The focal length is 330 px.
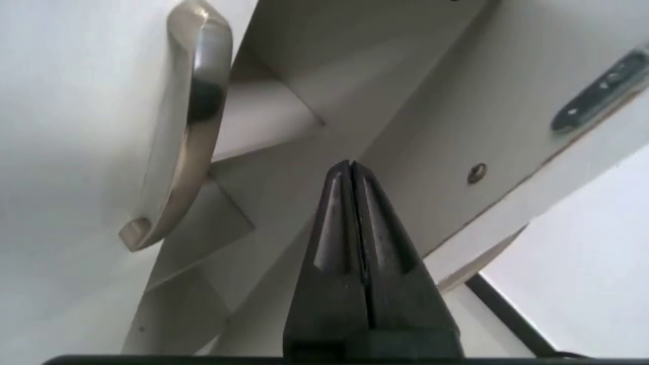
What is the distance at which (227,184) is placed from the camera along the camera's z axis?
21.91 inches

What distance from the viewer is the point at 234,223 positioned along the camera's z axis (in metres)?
0.549

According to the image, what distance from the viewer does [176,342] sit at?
1.898ft

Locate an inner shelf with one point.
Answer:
(266, 112)

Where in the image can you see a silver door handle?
[188, 121]

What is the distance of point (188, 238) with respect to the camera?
0.488 metres
